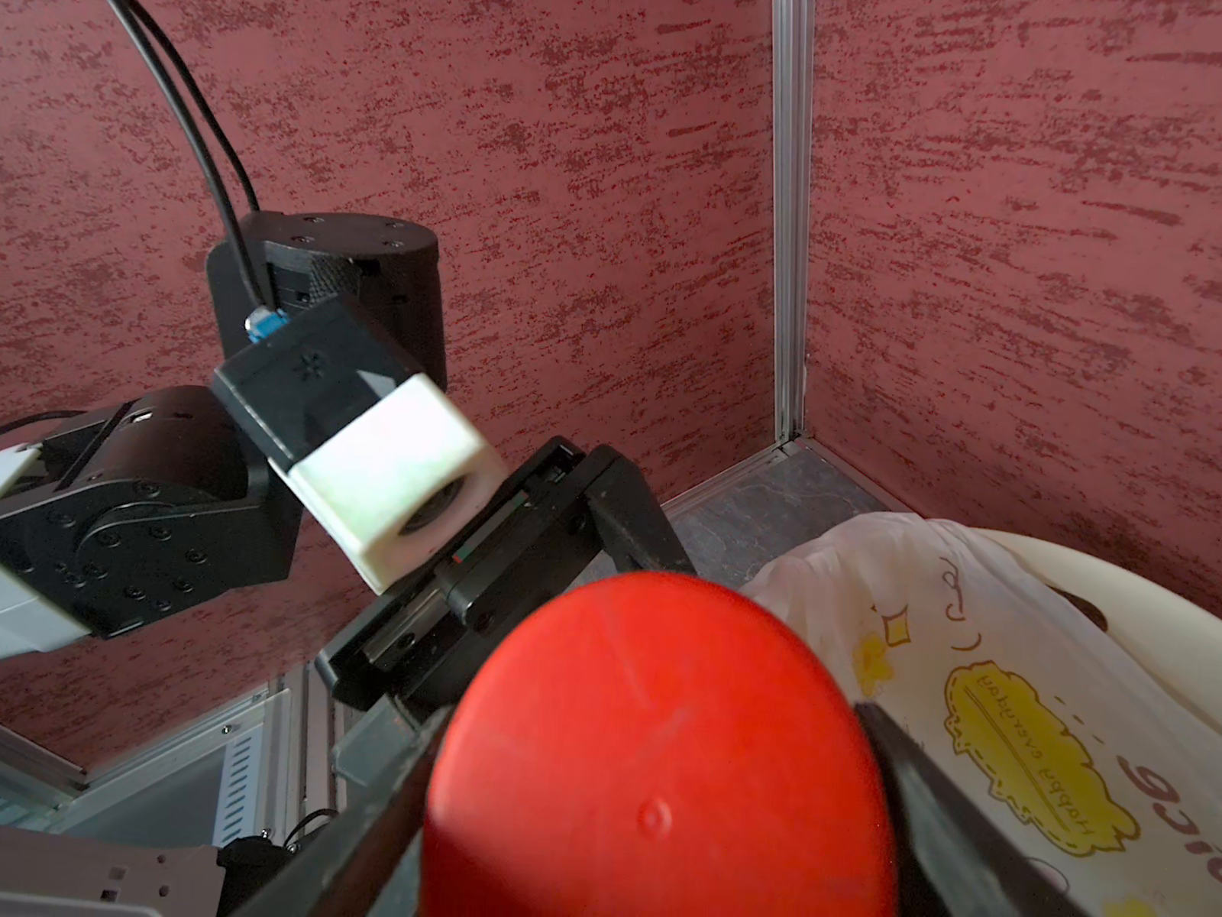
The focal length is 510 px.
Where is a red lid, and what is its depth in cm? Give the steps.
Pixel: (657, 775)
Edges: (444, 745), (866, 743)
Apparent span = sqrt((866 - 444)^2 + (745 - 743)^2) = 422 px
Real span ≈ 5.9 cm
Distance = focal length * real span / apparent span = 510 * 5.9 / 422 = 7.1 cm
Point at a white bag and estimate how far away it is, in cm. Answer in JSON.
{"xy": [1146, 816], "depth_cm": 25.2}
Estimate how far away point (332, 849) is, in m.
0.066
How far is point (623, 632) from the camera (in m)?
0.076
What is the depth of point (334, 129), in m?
0.430
